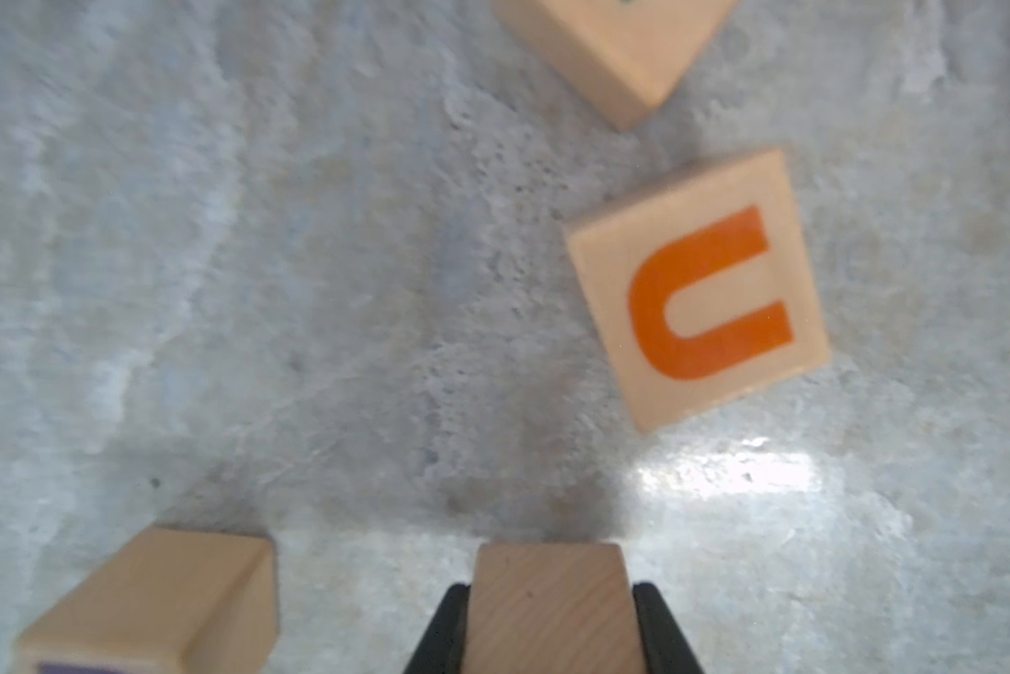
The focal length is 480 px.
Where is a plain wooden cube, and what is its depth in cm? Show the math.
Position in the image: (555, 670)
Endpoints: (464, 647), (641, 647)
Size in the image = 641 - 464 = 177 px
Actual size: about 2.9 cm
Distance = focal length * actual size / size in the image = 480 * 2.9 / 177 = 7.9 cm
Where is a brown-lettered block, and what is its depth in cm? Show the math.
Position in the image: (693, 257)
Endpoints: (596, 327), (805, 249)
Size in the image = sqrt((805 - 596)^2 + (327 - 249)^2) = 223 px
Actual size: about 2.9 cm
Distance = focal length * actual size / size in the image = 480 * 2.9 / 223 = 6.2 cm
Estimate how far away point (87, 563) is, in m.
0.112
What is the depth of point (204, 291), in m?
0.094
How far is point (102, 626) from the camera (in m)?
0.085
